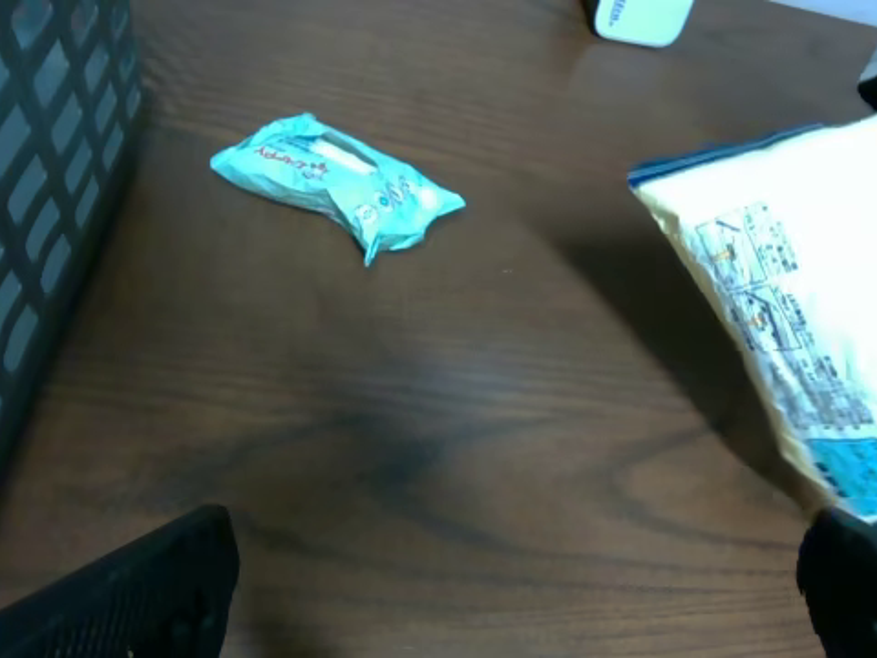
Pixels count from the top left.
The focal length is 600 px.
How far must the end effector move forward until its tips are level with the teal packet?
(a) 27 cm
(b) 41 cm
a
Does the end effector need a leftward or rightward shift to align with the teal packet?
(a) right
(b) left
b
